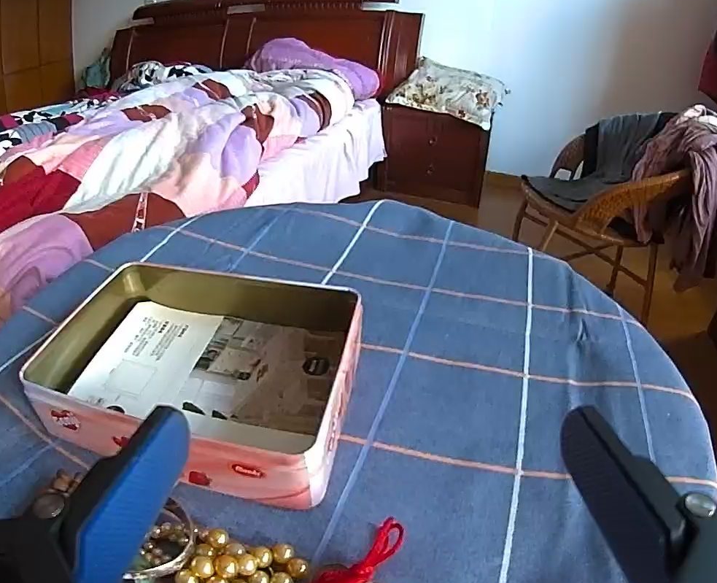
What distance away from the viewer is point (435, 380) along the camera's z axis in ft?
1.005

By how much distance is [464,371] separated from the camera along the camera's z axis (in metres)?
0.315

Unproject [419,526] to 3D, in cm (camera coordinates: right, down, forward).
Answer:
(3.1, 12.3, 21.1)

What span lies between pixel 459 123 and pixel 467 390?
1895 mm

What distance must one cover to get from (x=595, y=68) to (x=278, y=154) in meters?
1.813

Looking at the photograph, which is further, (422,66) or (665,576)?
(422,66)

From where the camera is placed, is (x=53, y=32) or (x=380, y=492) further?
(x=53, y=32)

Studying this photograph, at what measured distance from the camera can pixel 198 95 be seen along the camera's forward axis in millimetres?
1492

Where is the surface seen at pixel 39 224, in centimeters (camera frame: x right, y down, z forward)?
(-50.7, -10.3, 57.0)

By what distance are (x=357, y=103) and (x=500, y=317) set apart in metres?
1.792

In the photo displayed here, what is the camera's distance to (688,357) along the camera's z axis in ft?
4.075

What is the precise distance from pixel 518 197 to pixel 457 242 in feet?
6.764

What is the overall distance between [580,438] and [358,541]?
155mm

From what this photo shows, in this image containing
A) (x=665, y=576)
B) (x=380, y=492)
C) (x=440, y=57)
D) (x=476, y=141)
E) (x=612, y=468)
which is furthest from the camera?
(x=440, y=57)

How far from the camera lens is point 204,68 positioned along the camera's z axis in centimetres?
205.8

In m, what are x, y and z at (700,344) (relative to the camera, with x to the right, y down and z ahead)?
(1.267, 0.203, 1.296)

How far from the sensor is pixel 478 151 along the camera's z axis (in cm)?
198.9

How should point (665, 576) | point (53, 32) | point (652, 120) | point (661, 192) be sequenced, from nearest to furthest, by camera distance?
1. point (665, 576)
2. point (661, 192)
3. point (652, 120)
4. point (53, 32)

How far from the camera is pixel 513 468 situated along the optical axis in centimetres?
24.0

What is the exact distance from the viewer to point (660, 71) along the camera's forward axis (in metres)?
1.787

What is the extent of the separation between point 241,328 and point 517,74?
2287mm

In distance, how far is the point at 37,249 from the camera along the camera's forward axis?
535 mm

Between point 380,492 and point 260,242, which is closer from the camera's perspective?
point 380,492
